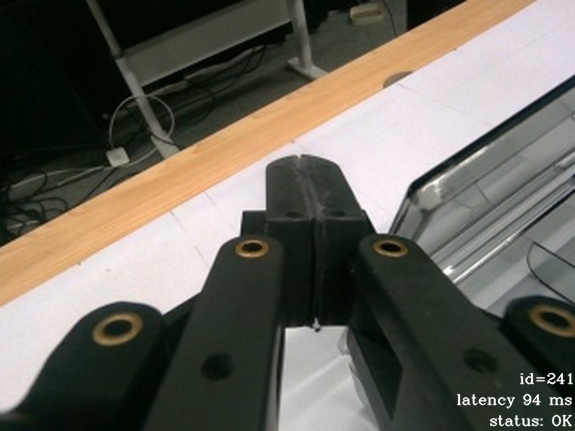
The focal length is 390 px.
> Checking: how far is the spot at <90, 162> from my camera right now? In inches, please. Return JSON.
{"estimate_in": 64.2}
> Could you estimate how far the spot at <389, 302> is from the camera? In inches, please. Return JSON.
{"estimate_in": 2.6}
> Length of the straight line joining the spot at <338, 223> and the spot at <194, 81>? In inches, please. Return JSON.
{"estimate_in": 79.0}
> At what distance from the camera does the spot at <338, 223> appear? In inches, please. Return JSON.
{"estimate_in": 3.6}
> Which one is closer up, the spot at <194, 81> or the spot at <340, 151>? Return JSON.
{"estimate": "spot at <340, 151>"}
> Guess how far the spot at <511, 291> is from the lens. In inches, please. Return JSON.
{"estimate_in": 8.4}
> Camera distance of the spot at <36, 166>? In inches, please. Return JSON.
{"estimate_in": 65.7}
